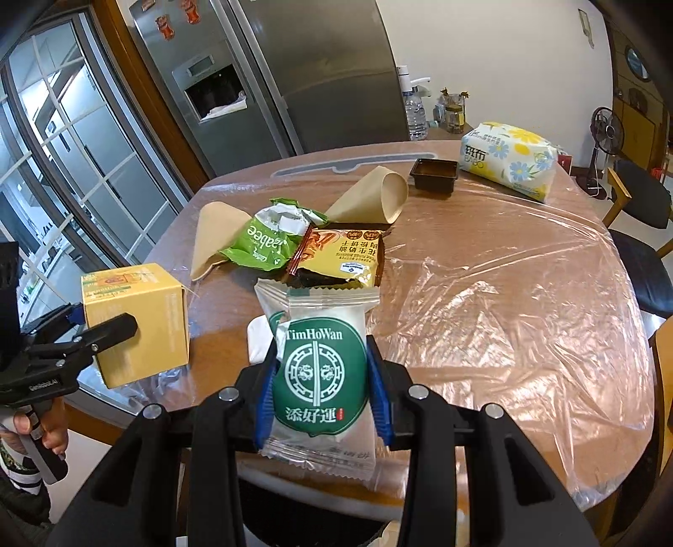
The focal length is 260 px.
distance camera the spot at pixel (395,200)
Use a full sentence.
In this image, the depth of the spot at pixel (395,200) is roughly 24.4 cm.
Camera distance of the spot at pixel (177,420)? Use a full sentence.
The camera is separated from the spot at pixel (177,420) by 6.6 cm.
what is distance between the spot at pixel (320,398) and the spot at pixel (177,420)
Use a full sentence.
Between the spot at pixel (320,398) and the spot at pixel (177,420), the distance is 5.2 cm.
How much distance separates the camera from the spot at pixel (288,233)? Use a full sentence.
The spot at pixel (288,233) lies at roughly 24.5 cm from the camera.
Checking: how far is the spot at pixel (320,398) from my camera right now? Use a full sentence.
The camera's distance to the spot at pixel (320,398) comes out to 8.9 cm.
